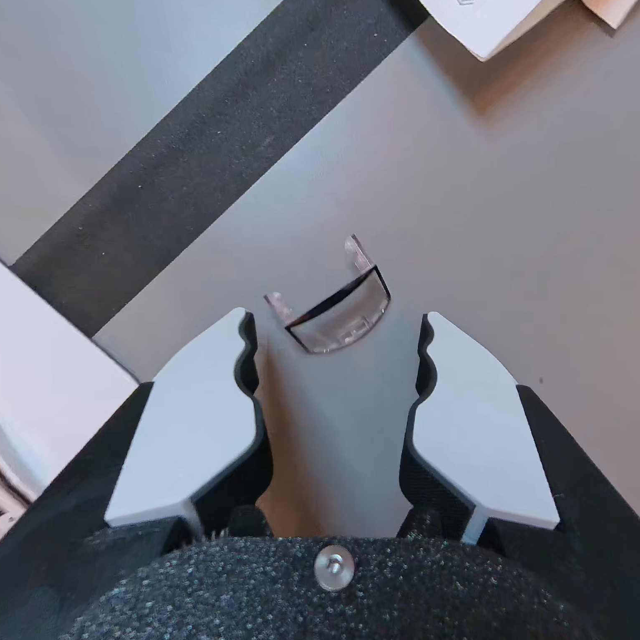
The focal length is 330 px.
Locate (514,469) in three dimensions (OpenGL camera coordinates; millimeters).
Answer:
(39, -30, -64)

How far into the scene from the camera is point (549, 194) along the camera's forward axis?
0.502 ft

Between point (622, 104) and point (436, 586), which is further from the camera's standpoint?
point (622, 104)

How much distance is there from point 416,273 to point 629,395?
0.122 metres

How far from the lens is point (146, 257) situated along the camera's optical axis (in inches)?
6.43

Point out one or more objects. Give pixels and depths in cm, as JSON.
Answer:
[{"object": "grey table", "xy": [546, 219], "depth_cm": 15.4}, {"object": "black strip", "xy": [208, 123], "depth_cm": 16.0}]

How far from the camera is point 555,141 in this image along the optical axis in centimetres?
15.2

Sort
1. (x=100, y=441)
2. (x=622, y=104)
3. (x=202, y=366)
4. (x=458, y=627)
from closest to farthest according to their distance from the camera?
(x=458, y=627) < (x=100, y=441) < (x=202, y=366) < (x=622, y=104)

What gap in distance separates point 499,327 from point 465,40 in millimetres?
119

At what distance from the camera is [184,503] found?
61 millimetres

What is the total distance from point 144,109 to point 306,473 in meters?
0.184

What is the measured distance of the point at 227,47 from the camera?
0.519 ft

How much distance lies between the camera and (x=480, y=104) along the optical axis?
0.504 feet

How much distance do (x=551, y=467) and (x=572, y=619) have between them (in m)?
0.029

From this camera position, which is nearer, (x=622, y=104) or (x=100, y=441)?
(x=100, y=441)

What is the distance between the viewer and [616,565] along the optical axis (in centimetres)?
4.9

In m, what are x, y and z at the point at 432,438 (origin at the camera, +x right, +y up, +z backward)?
(0.025, -0.026, -0.071)

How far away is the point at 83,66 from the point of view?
16.1cm
